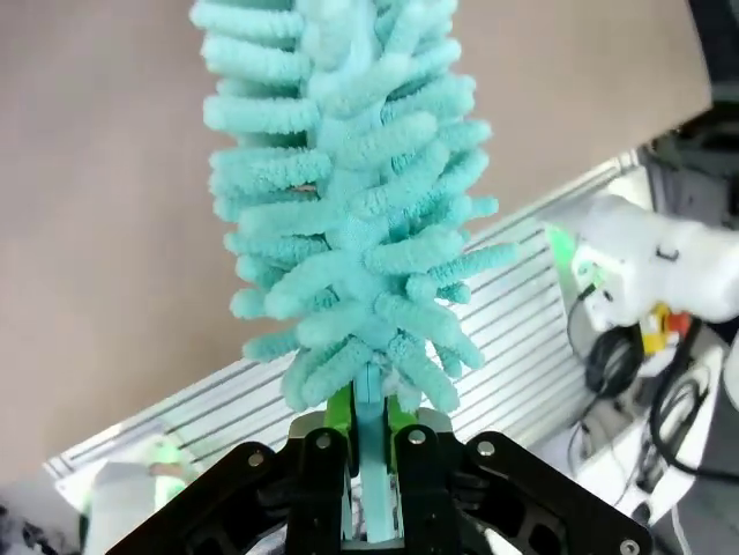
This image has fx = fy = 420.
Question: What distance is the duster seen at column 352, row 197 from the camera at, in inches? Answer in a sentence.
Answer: Relative to the camera, the duster seen at column 352, row 197 sits at a depth of 3.9 in.

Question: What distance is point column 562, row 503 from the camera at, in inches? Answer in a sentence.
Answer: Relative to the camera, point column 562, row 503 sits at a depth of 3.2 in.

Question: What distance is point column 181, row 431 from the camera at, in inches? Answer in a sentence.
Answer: Relative to the camera, point column 181, row 431 sits at a depth of 19.8 in.

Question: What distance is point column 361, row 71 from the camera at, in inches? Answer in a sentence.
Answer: Relative to the camera, point column 361, row 71 sits at a depth of 3.5 in.

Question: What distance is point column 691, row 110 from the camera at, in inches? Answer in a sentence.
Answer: Relative to the camera, point column 691, row 110 sits at a depth of 16.3 in.

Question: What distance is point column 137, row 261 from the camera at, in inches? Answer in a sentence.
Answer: Relative to the camera, point column 137, row 261 sits at a depth of 11.5 in.

